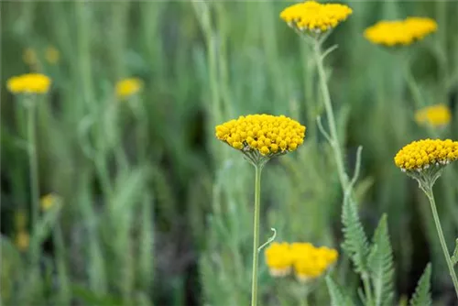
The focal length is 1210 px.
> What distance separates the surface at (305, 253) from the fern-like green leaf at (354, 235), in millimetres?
about 48 millimetres
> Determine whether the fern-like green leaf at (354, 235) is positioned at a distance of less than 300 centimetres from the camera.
yes
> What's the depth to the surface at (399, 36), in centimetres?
about 129.1 centimetres
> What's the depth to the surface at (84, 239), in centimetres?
about 150.0 centimetres
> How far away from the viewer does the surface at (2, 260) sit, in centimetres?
about 129.7 centimetres
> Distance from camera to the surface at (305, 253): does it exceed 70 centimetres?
yes
